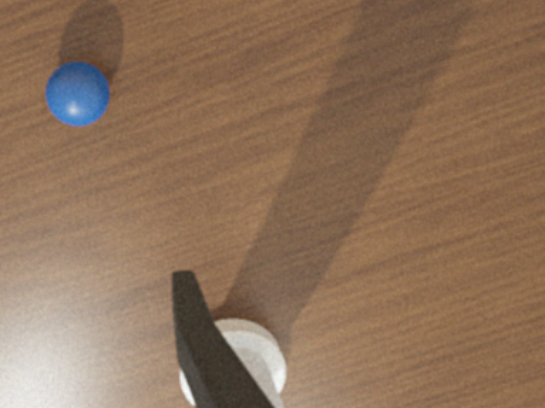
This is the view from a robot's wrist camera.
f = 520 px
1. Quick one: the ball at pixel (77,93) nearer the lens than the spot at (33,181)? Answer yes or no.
Yes.
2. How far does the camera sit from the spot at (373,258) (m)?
Around 0.461 m.
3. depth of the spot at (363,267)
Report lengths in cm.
Around 46.3 cm.
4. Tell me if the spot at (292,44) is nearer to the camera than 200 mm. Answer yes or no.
No.
